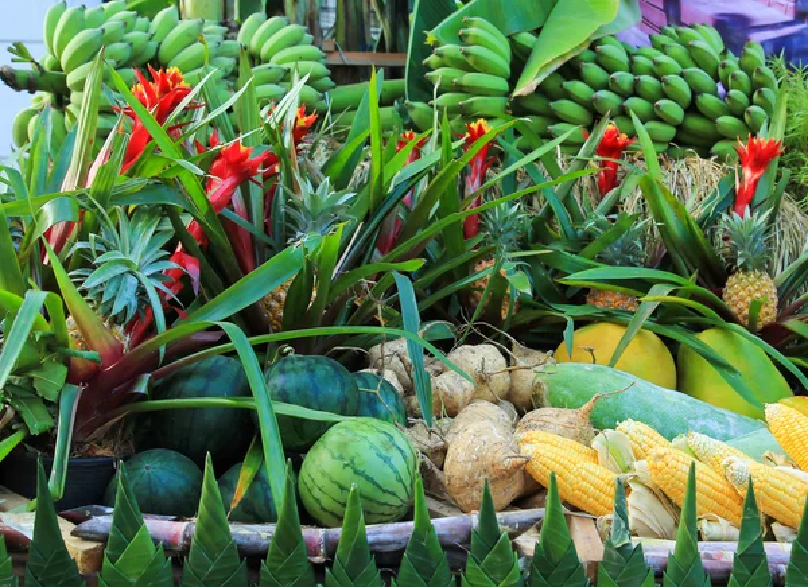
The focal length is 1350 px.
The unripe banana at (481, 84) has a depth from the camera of 334 cm.
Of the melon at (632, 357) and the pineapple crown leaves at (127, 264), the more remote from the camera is the melon.
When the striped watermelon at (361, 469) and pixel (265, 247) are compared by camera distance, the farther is pixel (265, 247).
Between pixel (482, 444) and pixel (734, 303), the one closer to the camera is pixel (482, 444).
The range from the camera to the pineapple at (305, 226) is 228 cm.
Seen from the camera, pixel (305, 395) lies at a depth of 203 cm.
